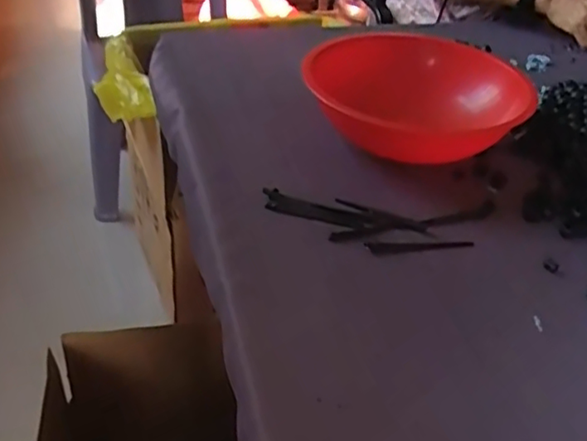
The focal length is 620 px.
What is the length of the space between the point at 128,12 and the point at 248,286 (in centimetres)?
152.0

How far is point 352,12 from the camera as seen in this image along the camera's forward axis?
246.0cm

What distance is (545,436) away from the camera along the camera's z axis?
40.8 cm

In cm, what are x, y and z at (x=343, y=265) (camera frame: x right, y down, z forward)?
(4.4, 4.0, 54.4)

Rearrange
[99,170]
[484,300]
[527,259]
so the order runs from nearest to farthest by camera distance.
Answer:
[484,300] → [527,259] → [99,170]

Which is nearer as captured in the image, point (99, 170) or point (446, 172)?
point (446, 172)

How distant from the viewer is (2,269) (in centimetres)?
147.1

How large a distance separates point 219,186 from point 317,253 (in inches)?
5.03

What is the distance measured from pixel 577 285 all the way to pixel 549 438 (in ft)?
0.58

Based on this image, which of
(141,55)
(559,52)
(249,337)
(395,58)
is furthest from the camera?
(141,55)

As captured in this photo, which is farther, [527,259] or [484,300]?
[527,259]

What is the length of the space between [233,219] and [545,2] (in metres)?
0.75

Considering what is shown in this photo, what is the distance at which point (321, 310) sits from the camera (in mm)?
498

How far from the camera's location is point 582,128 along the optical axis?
0.71 m

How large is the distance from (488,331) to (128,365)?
1.533ft

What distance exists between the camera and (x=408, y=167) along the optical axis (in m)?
0.67

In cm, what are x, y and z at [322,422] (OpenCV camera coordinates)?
(1.9, 13.6, 41.6)

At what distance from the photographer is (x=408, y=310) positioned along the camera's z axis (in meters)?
0.50

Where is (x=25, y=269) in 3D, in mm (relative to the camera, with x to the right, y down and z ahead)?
(-648, 119, 1491)

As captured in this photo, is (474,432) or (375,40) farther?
(375,40)

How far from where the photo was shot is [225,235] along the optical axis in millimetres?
562

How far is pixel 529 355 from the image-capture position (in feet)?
1.54

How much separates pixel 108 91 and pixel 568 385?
76.7cm
